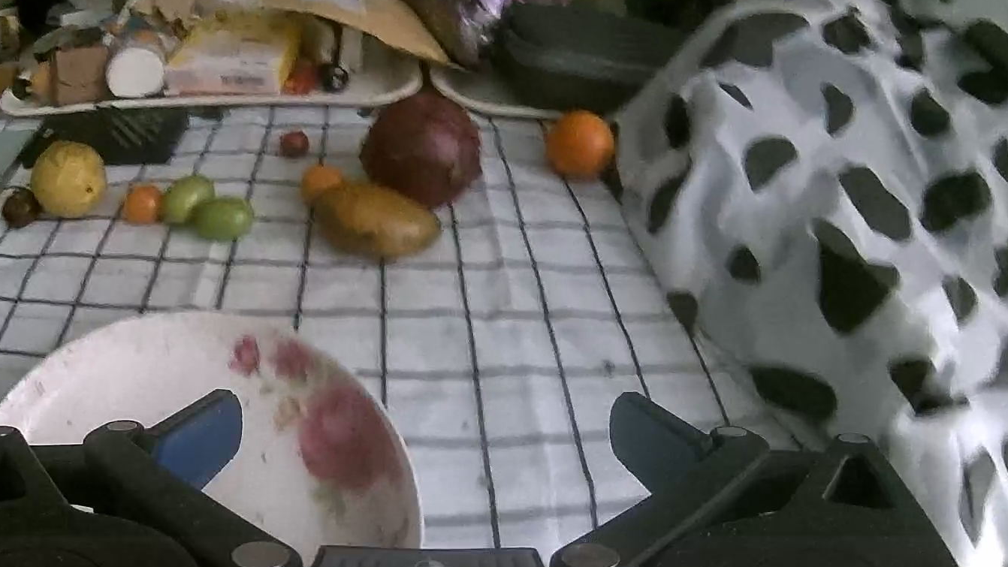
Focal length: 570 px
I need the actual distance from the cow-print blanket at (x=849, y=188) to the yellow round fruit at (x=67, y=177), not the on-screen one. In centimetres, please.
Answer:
The distance is about 52.5 cm.
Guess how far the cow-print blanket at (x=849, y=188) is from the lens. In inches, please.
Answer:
Estimated at 12.1 in.
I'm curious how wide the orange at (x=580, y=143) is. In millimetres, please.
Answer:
53 mm
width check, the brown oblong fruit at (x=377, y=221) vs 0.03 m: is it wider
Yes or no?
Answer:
yes
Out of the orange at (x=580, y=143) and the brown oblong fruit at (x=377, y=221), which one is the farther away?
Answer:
Probably the orange.
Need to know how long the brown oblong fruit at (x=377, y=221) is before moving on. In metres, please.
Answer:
0.076 m, roughly.
